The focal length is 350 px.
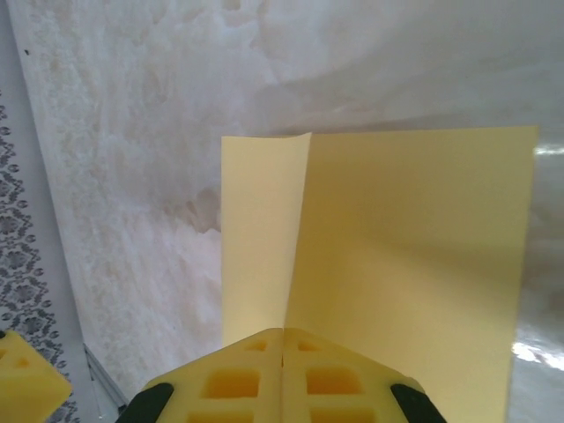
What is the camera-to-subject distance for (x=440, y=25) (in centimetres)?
9.2

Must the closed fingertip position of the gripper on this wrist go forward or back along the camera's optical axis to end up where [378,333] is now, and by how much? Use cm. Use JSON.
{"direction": "forward", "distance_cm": 3.4}

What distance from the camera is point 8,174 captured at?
540mm

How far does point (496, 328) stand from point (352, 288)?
0.162 ft

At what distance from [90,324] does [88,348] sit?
0.087 meters

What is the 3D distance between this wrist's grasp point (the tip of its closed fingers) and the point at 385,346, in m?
0.051

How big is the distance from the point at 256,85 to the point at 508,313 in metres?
0.124

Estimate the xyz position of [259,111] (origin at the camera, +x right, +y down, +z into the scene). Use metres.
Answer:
(-0.010, -0.045, 0.152)

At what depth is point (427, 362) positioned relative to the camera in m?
0.115

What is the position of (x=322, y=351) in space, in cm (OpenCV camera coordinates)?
(0.9, 3.0, 7.6)

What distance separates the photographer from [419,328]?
0.115 meters

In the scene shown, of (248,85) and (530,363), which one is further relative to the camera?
(248,85)

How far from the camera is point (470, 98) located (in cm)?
9.0

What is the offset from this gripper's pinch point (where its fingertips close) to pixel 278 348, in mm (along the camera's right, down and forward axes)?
(-2, -6, -16)

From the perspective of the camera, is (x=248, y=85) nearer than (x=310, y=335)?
No

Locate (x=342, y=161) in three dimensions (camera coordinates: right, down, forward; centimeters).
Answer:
(2.1, -1.9, 12.4)

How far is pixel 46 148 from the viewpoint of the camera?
20.39 inches

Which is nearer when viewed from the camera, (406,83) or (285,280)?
(406,83)

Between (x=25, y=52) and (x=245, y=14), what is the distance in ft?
1.684

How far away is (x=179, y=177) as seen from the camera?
0.720 ft

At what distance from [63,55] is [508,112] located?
418 mm

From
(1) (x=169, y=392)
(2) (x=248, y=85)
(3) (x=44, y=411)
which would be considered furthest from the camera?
(2) (x=248, y=85)

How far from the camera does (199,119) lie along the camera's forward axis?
18.8 cm

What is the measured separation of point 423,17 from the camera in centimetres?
9.5

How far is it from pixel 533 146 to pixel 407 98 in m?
0.036

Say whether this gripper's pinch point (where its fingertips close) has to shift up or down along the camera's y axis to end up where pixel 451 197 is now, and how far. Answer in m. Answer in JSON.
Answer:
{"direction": "up", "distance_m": 0.040}

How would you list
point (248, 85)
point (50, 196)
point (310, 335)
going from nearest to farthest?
point (310, 335) < point (248, 85) < point (50, 196)
